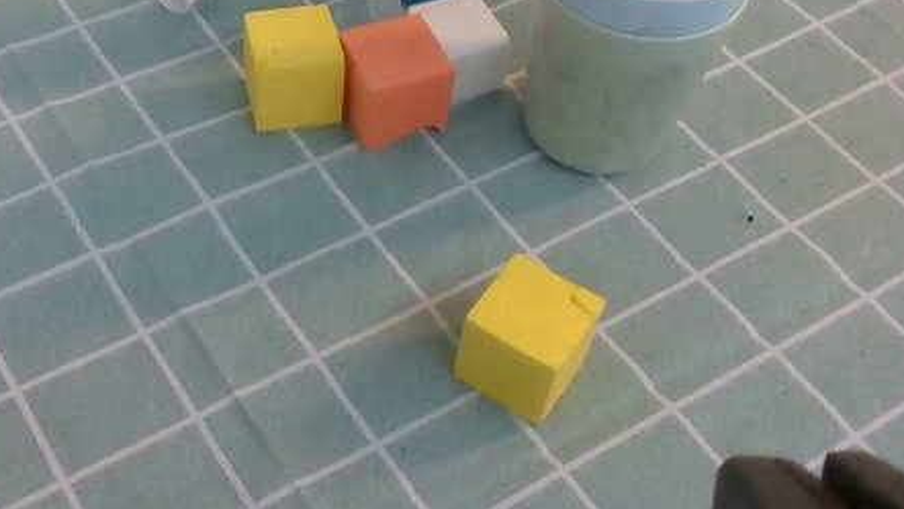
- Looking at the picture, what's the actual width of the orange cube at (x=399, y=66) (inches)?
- Roughly 1.7 inches
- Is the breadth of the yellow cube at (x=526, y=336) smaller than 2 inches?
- Yes
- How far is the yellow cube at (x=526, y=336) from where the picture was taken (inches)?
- Roughly 15.9 inches
